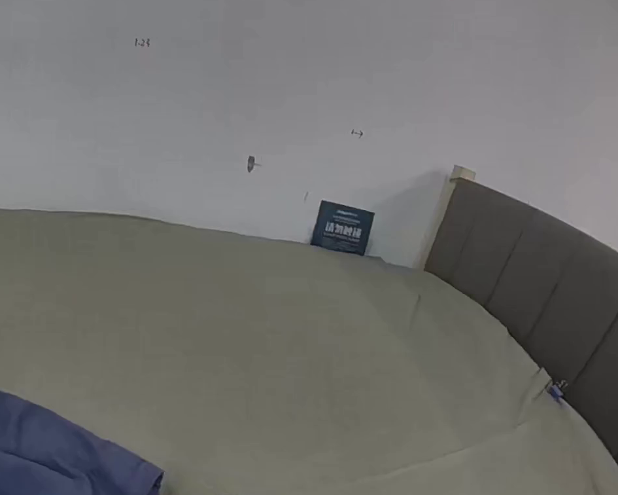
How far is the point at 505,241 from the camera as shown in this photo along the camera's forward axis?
0.834 m

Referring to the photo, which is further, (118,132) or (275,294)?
(118,132)

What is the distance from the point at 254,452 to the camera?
31.1cm

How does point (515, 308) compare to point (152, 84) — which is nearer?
point (515, 308)

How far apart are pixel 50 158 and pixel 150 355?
0.767 meters

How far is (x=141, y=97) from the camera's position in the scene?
2.837ft

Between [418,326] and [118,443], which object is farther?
[418,326]

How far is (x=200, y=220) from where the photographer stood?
101.3cm

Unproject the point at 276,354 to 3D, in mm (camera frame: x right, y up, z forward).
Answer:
(-41, -142, 479)

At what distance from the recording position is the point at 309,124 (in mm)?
1006

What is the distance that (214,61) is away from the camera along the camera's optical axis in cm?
88.5

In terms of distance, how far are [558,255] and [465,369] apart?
341 mm

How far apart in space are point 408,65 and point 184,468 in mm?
1114

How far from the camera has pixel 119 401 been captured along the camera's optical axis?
0.316 m

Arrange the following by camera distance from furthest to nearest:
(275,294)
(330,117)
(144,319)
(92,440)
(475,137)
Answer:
(475,137) > (330,117) > (275,294) > (144,319) > (92,440)

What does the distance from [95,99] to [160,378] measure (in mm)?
808

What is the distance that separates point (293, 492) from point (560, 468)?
0.397 meters

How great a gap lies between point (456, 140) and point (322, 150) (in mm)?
438

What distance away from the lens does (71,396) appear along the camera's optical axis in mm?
298

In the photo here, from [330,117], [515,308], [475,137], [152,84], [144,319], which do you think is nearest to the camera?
[144,319]

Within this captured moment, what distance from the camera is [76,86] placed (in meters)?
0.802

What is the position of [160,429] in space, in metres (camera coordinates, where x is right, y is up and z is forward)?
(-0.139, -0.169, 0.301)

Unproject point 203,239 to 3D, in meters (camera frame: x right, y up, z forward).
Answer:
(-0.250, 0.023, 0.869)
